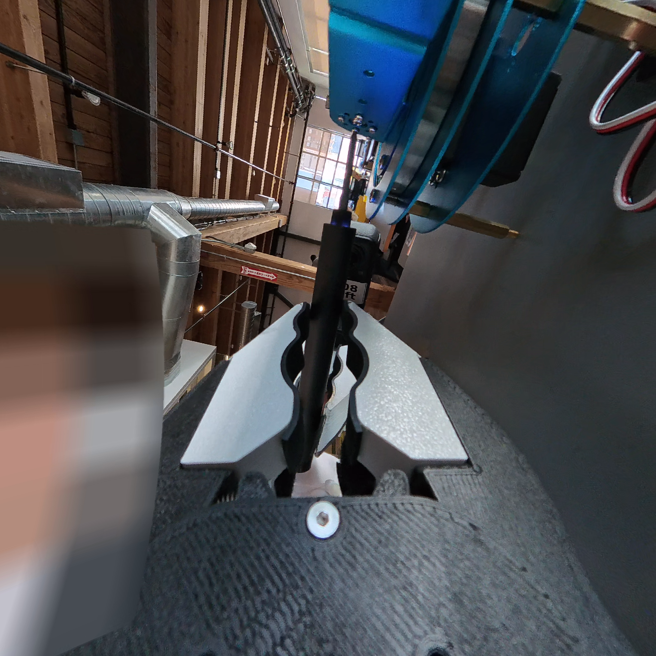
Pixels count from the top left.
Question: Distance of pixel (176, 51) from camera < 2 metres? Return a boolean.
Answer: False

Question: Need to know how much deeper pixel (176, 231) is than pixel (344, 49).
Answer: How much farther pixel (176, 231) is than pixel (344, 49) from the camera: 2.40 metres.

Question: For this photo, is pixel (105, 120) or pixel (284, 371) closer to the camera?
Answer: Of pixel (105, 120) and pixel (284, 371), the shallower in depth is pixel (284, 371).

